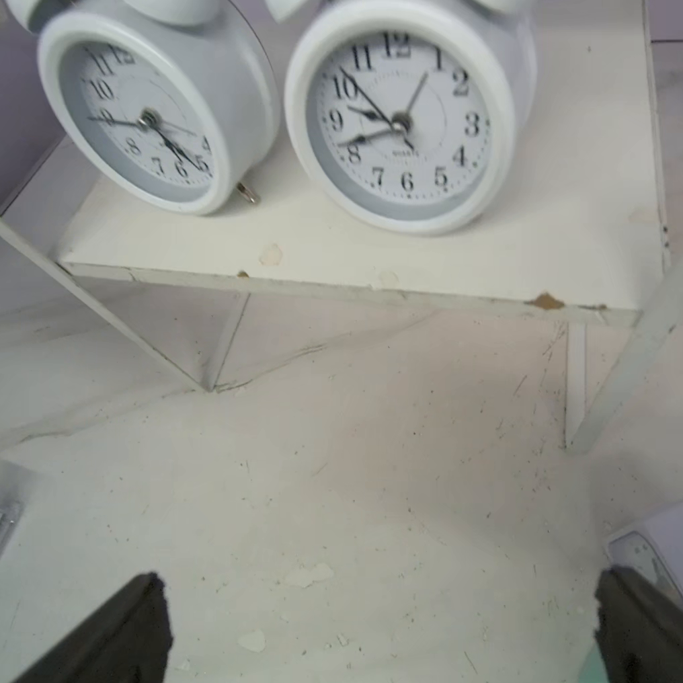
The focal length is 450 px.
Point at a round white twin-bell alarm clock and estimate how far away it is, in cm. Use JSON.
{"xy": [151, 56], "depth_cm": 15.8}
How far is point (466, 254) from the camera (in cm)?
18.9
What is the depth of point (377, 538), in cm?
29.9
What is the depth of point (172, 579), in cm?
31.1
